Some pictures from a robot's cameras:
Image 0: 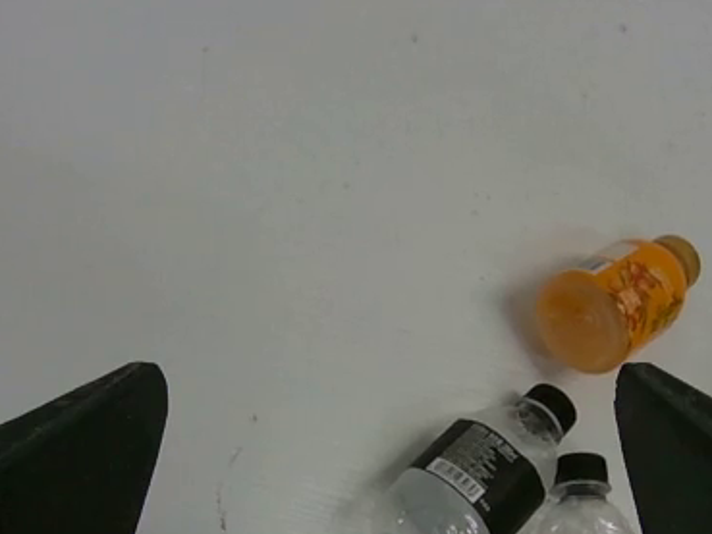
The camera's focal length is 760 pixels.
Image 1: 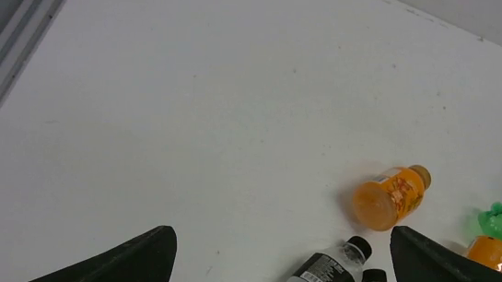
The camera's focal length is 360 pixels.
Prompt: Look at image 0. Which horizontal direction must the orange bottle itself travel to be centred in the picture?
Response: left

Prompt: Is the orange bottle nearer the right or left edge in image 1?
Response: right

